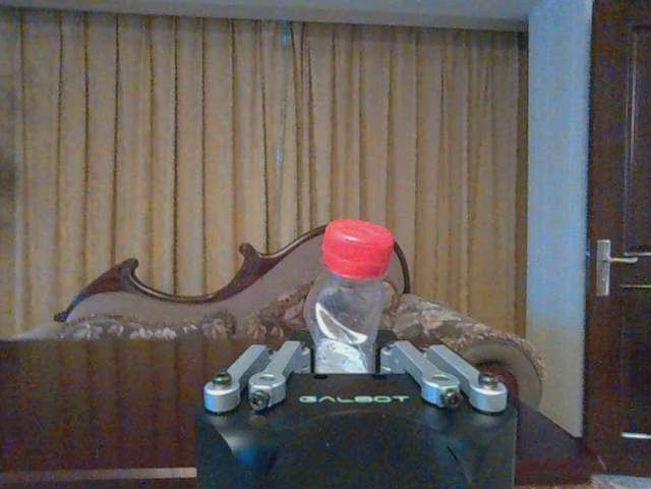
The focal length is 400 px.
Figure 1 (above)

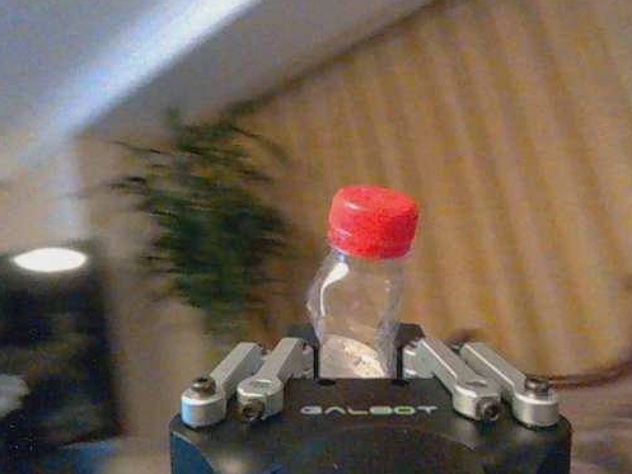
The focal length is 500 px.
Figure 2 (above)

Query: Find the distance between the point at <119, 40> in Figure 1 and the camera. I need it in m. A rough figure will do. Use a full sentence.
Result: The point at <119, 40> in Figure 1 has a depth from the camera of 2.4 m.
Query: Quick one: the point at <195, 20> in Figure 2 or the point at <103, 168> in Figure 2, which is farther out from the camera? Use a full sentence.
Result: Comparing how far the point at <103, 168> in Figure 2 and the point at <195, 20> in Figure 2 are from the camera, the farther is the point at <103, 168> in Figure 2.
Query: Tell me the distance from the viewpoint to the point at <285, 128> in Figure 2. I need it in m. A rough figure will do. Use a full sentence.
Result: The camera sees the point at <285, 128> in Figure 2 at a depth of 2.5 m.
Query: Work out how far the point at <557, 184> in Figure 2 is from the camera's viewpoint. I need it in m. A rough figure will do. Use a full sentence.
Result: The distance from the camera to the point at <557, 184> in Figure 2 is 1.7 m.
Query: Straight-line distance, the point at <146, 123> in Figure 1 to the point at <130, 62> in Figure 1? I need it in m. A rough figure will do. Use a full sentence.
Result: The point at <146, 123> in Figure 1 and the point at <130, 62> in Figure 1 sit about 0.4 m from each other.
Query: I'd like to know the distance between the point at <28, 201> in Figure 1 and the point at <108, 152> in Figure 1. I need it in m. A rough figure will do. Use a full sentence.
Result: The actual distance between the point at <28, 201> in Figure 1 and the point at <108, 152> in Figure 1 is close to 0.6 m.
